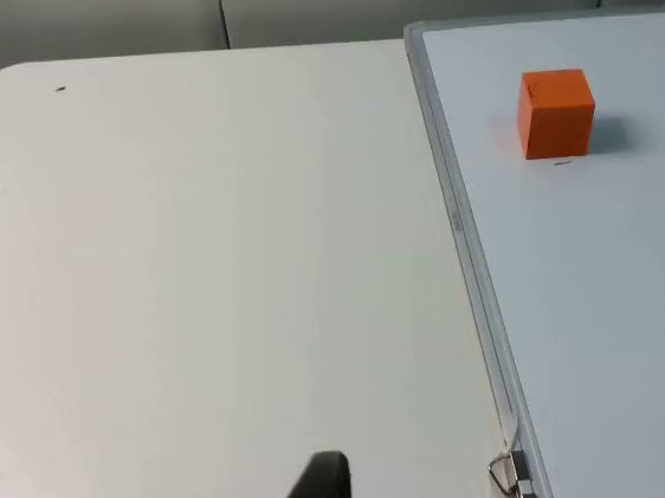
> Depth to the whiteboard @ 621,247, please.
537 mm
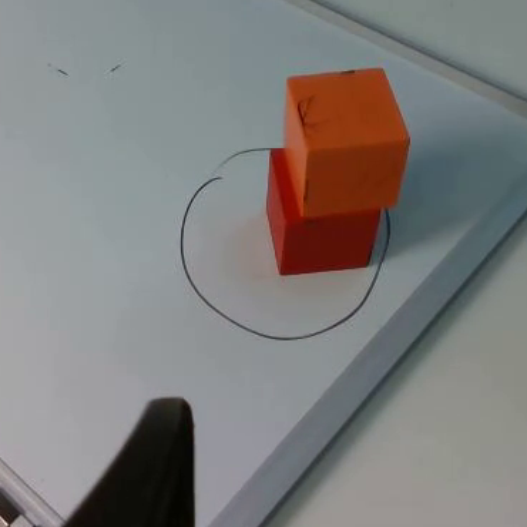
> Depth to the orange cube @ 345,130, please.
416 mm
